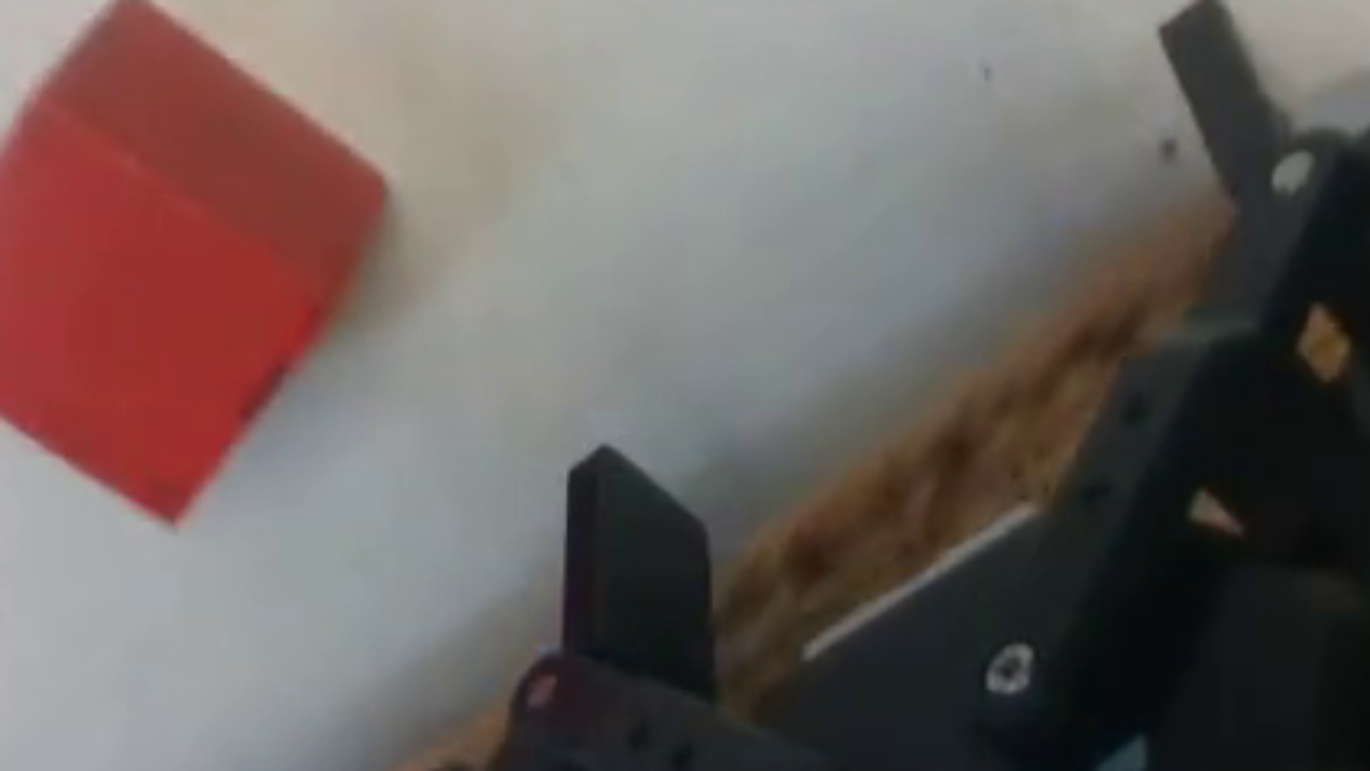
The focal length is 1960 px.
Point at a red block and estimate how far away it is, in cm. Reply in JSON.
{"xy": [163, 231], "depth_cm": 27.5}
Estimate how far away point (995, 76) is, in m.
0.310
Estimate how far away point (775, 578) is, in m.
0.287
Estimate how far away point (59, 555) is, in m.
0.363
